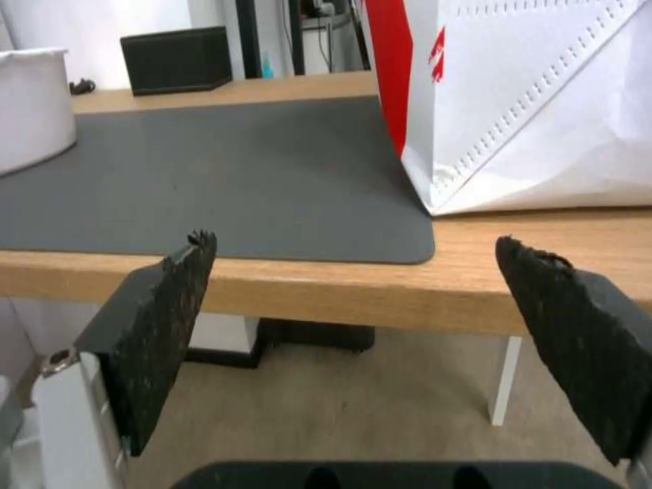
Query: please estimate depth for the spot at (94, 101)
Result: about 76.9cm
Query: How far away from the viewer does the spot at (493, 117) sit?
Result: about 20.7cm
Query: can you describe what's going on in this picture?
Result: a gripper with two worn black fingers is open in front of a light wood table. on the table there's a grey mat, a white round container on the left, a black box-like object at the back and a white and red bag-like package on the right. the floor below is a plain beige-grey.
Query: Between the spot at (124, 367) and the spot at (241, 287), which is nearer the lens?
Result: the spot at (124, 367)
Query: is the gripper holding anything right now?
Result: no, nothing
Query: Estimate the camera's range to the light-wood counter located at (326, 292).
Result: about 20.2cm
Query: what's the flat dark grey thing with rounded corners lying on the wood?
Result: it's a dark grey mat, like a desk mat.
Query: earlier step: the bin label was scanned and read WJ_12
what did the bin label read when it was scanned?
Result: WJ_12
